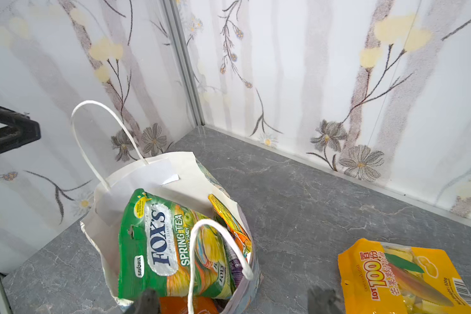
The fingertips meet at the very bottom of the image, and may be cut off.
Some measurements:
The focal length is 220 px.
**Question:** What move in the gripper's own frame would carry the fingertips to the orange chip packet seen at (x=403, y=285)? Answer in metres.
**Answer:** 0.262 metres right, 0.193 metres down and 0.156 metres forward

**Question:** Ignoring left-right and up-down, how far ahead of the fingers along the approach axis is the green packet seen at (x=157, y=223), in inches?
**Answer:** about 6.3 inches

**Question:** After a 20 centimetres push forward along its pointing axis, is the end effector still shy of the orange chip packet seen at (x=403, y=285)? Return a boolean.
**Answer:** false

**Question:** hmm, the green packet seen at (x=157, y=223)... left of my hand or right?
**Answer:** left

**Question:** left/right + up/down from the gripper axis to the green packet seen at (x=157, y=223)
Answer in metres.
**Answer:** 0.090 metres left and 0.083 metres down

